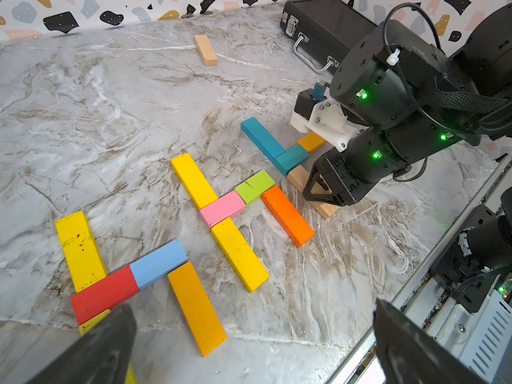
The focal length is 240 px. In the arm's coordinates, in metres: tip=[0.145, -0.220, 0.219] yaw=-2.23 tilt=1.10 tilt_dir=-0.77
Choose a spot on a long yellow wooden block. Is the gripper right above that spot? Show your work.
Long yellow wooden block: pixel (251, 271)
Spot straight below the gripper: (214, 343)
Offset right in the image: about 0.040 m
Offset up in the image: about 0.070 m
Image right, in the arm's axes = (cos(yaw), sin(yaw)) = (cos(-2.23), sin(-2.23)) = (-0.612, -0.790)
Image up, in the arm's axes = (-sin(yaw), cos(yaw)) = (0.790, -0.612)
Move = offset right * image right + offset up * image up = 0.040 * (-0.612, -0.790) + 0.070 * (0.790, -0.612) = (0.031, -0.074) m
Target = tip + move = (0.145, -0.220) + (0.031, -0.074) = (0.176, -0.294) m
Distance to move = sqrt(0.031^2 + (-0.074)^2) = 0.080 m
Lined up (within 0.02 m)? 0.080 >= 0.02, so no
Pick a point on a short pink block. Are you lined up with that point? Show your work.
Short pink block: pixel (227, 207)
Spot straight below the gripper: (214, 343)
Offset right in the image: about 0.005 m
Offset up in the image: about 0.149 m
Image right, in the arm's axes = (cos(yaw), sin(yaw)) = (cos(-2.23), sin(-2.23)) = (-0.612, -0.790)
Image up, in the arm's axes = (-sin(yaw), cos(yaw)) = (0.790, -0.612)
Move = offset right * image right + offset up * image up = 0.005 * (-0.612, -0.790) + 0.149 * (0.790, -0.612) = (0.115, -0.095) m
Target = tip + move = (0.145, -0.220) + (0.115, -0.095) = (0.260, -0.315) m
Distance to move = sqrt(0.115^2 + (-0.095)^2) = 0.149 m
Lined up (within 0.02 m)? 0.149 >= 0.02, so no
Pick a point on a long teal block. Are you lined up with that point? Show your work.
Long teal block: pixel (258, 134)
Spot straight below the gripper: (214, 343)
Offset right in the image: about 0.049 m
Offset up in the image: about 0.289 m
Image right, in the arm's axes = (cos(yaw), sin(yaw)) = (cos(-2.23), sin(-2.23)) = (-0.612, -0.790)
Image up, in the arm's axes = (-sin(yaw), cos(yaw)) = (0.790, -0.612)
Move = offset right * image right + offset up * image up = 0.049 * (-0.612, -0.790) + 0.289 * (0.790, -0.612) = (0.198, -0.216) m
Target = tip + move = (0.145, -0.220) + (0.198, -0.216) = (0.343, -0.436) m
Distance to move = sqrt(0.198^2 + (-0.216)^2) = 0.293 m
Lined up (within 0.02 m)? 0.293 >= 0.02, so no
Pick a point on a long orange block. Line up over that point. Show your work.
Long orange block: pixel (277, 202)
Spot straight below the gripper: (214, 343)
Offset right in the image: about 0.078 m
Offset up in the image: about 0.164 m
Image right, in the arm's axes = (cos(yaw), sin(yaw)) = (cos(-2.23), sin(-2.23)) = (-0.612, -0.790)
Image up, in the arm's axes = (-sin(yaw), cos(yaw)) = (0.790, -0.612)
Move = offset right * image right + offset up * image up = 0.078 * (-0.612, -0.790) + 0.164 * (0.790, -0.612) = (0.082, -0.162) m
Target = tip + move = (0.145, -0.220) + (0.082, -0.162) = (0.227, -0.382) m
Distance to move = sqrt(0.082^2 + (-0.162)^2) = 0.182 m
Already lined up (within 0.02 m)? 0.182 >= 0.02, so no
